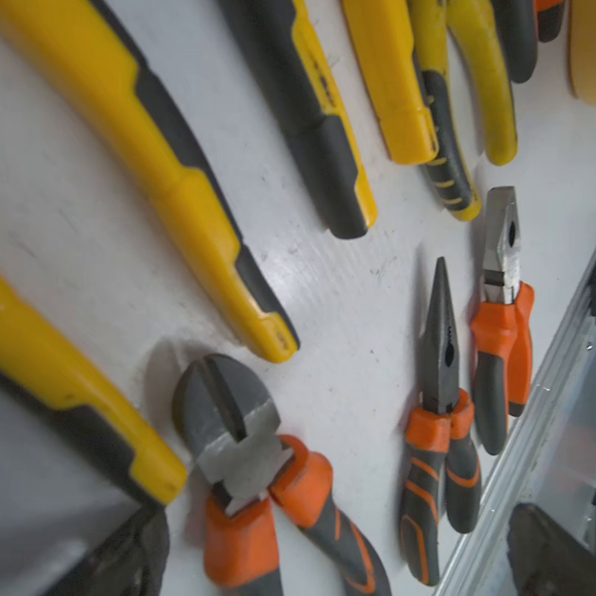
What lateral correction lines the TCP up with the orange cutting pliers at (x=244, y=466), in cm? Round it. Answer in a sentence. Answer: The left/right gap between the gripper fingers and the orange cutting pliers at (x=244, y=466) measures 2 centimetres to the left.
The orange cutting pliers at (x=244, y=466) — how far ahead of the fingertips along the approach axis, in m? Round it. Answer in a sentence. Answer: In the gripper's forward direction, the gap from the tips to the orange cutting pliers at (x=244, y=466) measures 0.01 metres.
